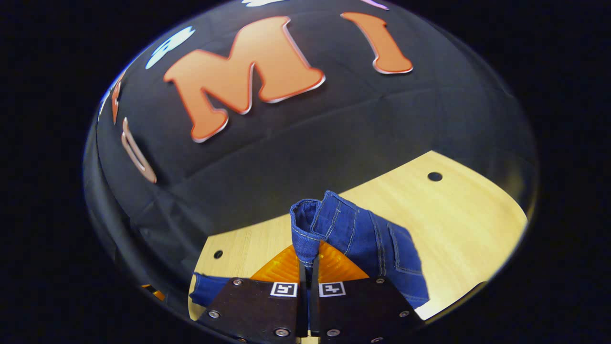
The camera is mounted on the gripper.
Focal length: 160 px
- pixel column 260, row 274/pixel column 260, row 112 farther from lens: Pixel column 260, row 112.
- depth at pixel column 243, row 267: 15.2 in.
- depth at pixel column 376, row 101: 14.3 in.
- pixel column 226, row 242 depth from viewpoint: 20.8 in.
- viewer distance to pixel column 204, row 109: 12.1 in.
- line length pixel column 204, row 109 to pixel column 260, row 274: 17.2 in.
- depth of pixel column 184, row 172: 15.8 in.
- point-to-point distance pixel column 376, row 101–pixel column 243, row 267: 28.3 in.
